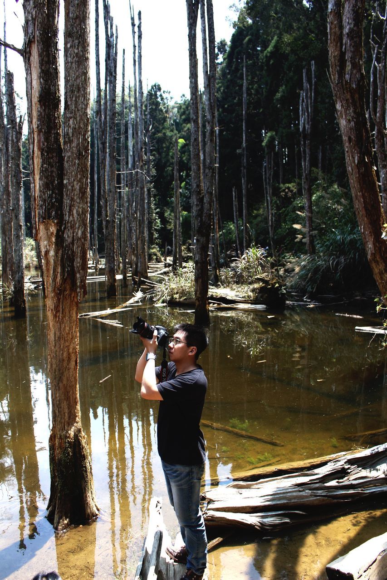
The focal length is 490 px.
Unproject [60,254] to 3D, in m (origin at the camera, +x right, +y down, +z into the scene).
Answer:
(-0.95, -0.25, 3.49)

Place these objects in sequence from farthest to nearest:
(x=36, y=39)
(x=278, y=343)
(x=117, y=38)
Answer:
1. (x=117, y=38)
2. (x=278, y=343)
3. (x=36, y=39)

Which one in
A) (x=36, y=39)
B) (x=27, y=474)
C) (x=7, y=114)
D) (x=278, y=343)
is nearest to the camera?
(x=36, y=39)

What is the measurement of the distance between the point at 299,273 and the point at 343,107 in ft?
38.7

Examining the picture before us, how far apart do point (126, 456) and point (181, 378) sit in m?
2.42

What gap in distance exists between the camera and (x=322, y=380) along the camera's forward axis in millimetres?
7055

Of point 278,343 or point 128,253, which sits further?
point 128,253

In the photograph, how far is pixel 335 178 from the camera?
20.4 meters

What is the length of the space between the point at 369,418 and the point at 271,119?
24258 millimetres

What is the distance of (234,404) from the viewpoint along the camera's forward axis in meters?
6.09

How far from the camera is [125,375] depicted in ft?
24.0

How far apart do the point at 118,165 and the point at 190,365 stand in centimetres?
4307

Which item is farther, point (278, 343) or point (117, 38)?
point (117, 38)

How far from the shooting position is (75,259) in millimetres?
3506

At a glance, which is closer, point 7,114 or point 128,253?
point 7,114

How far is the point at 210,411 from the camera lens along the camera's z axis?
19.2ft

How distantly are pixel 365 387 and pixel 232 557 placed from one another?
4.20 metres

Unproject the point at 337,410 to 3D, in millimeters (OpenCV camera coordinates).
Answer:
(1715, 1442, 5828)

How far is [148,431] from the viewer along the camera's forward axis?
5273mm

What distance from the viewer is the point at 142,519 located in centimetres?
364

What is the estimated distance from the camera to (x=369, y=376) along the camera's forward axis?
7.18 metres

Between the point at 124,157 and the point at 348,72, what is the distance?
19161 mm

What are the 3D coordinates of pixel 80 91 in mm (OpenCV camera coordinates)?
(-815, -1427, 3514)
